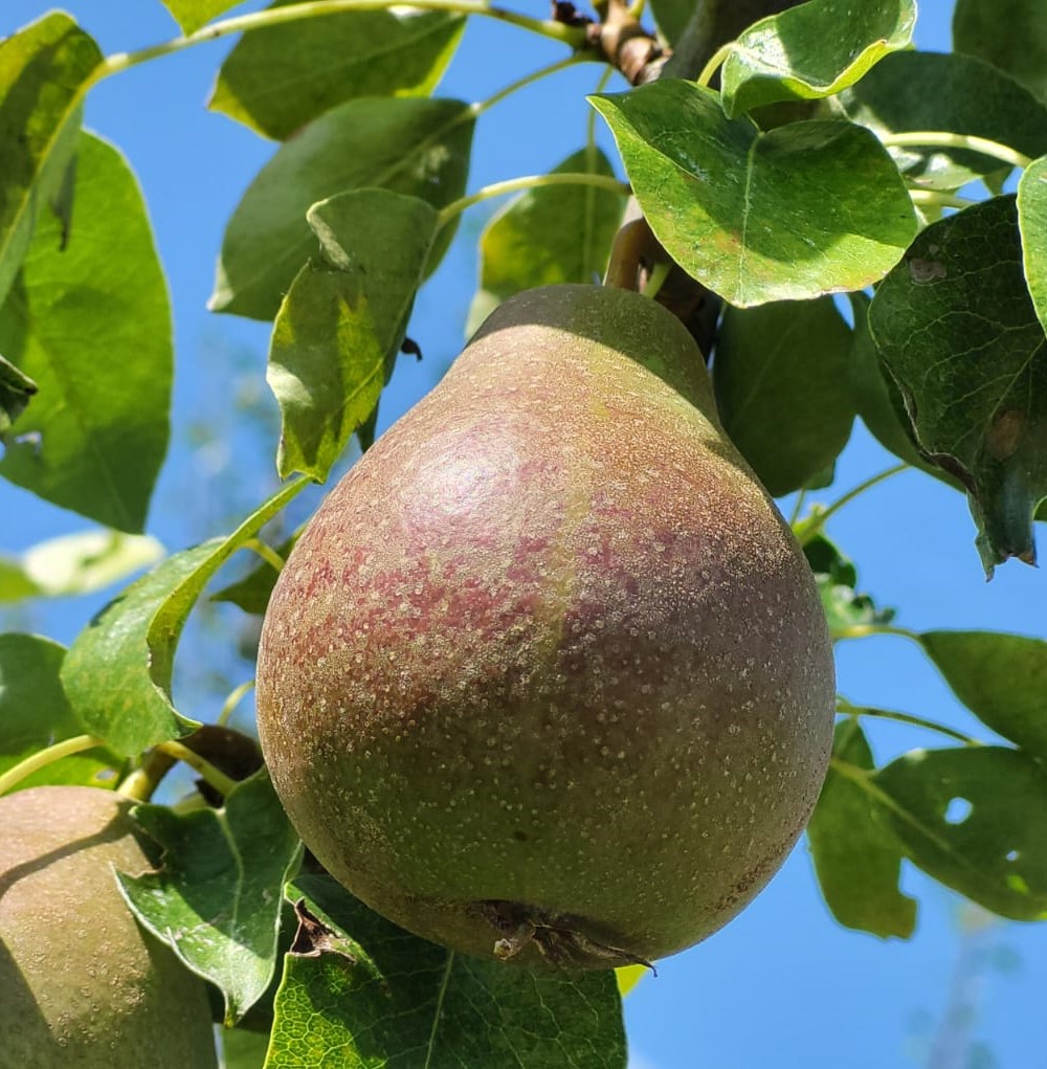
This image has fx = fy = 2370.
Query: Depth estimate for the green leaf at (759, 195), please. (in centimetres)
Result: 30.5 centimetres.
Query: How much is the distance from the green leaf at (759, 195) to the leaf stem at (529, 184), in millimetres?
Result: 98 millimetres.
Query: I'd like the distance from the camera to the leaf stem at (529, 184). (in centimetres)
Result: 39.8 centimetres.
